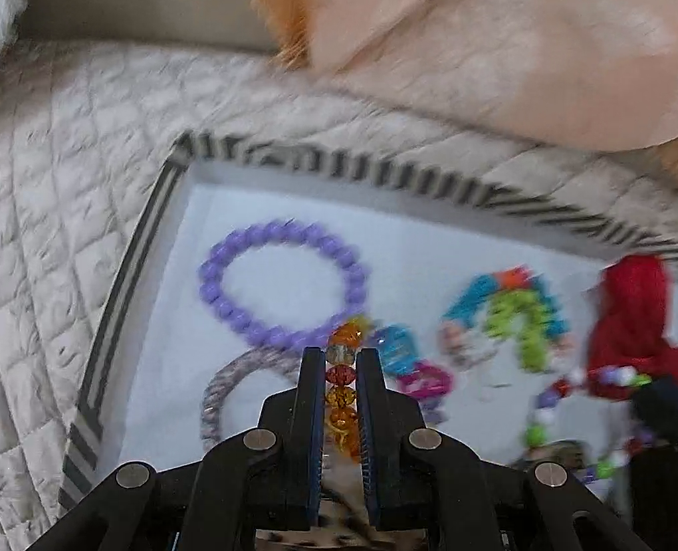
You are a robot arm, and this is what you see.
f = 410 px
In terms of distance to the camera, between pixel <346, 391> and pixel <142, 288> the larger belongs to pixel <142, 288>.
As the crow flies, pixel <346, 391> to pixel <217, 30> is 29.0 cm.
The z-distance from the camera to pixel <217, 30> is 27.2 cm.
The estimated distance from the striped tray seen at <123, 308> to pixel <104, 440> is 5.3 cm.
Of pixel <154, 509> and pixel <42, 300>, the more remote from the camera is pixel <42, 300>.
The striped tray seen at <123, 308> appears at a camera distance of 14.1 cm.
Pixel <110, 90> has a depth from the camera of 23.8 cm.
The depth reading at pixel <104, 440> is 12.9 cm.
